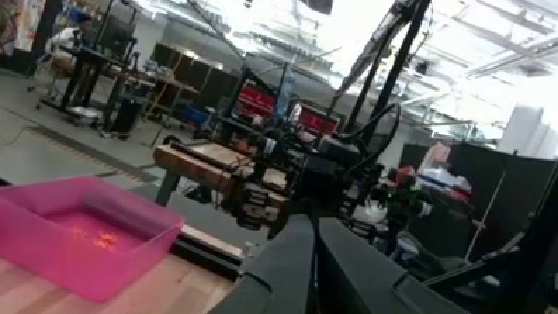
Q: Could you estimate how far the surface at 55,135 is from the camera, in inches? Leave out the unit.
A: 184.1
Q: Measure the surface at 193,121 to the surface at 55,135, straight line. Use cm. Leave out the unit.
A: 160.8
